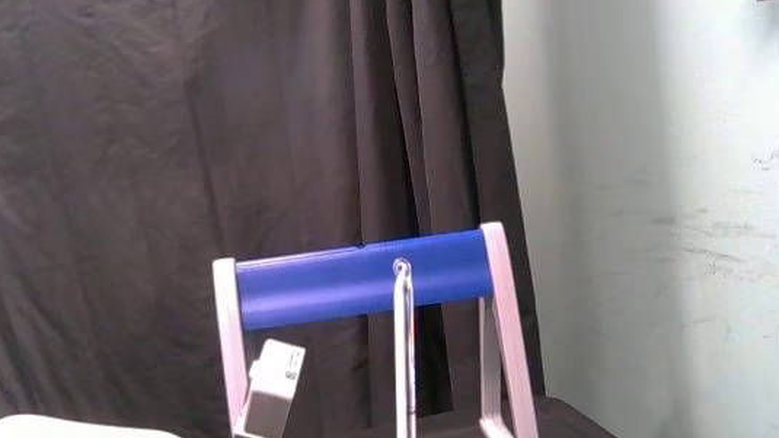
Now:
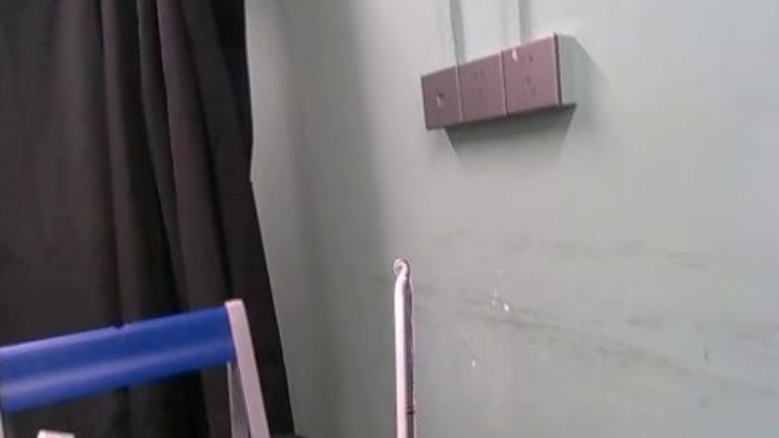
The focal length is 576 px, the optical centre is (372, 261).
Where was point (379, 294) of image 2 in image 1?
[660, 239]
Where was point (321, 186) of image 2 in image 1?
[584, 112]
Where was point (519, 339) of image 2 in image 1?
out of view
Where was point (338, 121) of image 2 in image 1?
[611, 25]
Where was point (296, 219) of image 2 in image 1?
[550, 155]
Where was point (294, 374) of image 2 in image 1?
[541, 335]
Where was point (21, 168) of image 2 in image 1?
[273, 108]
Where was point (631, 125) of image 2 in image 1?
out of view
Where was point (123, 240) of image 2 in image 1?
[365, 176]
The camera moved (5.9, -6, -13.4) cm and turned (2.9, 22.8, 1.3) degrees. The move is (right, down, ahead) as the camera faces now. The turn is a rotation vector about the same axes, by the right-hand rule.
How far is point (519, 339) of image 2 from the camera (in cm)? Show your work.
Match in image 1: out of view, so can't triangulate
Depth ~ 88.3 cm
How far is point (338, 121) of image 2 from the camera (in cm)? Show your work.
Match in image 1: (611, 25)
Lens distortion: small
Corrected for the turn = (611, 25) rotated by (-2.9, -22.8, -1.3) degrees = (363, 72)
Shift in y = 72 - 121 = -49 px
Pixels from centre = 72 - 261 = -189 px
Depth = (focal length * move down - pixels from centre * move ahead) / shift = (576 * (-6) - (-189) * (-13.4)) / (-49) = (-3456 - 2532.6) / (-49) = -5988.6 / (-49) = 122.2 cm
